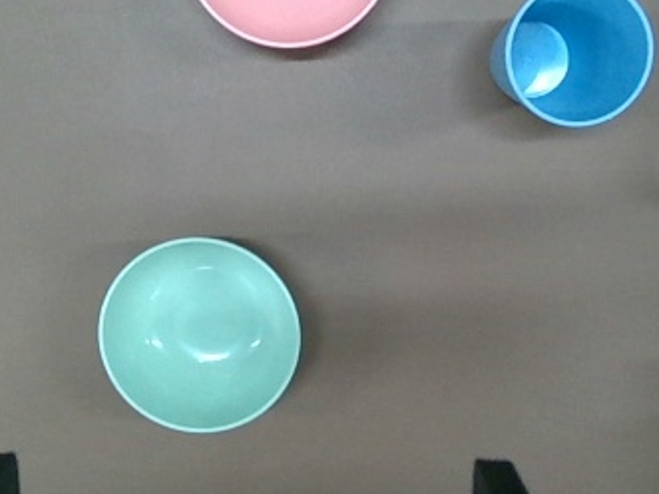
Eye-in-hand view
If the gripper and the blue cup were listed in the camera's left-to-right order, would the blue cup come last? yes
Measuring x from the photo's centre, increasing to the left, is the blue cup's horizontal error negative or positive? negative
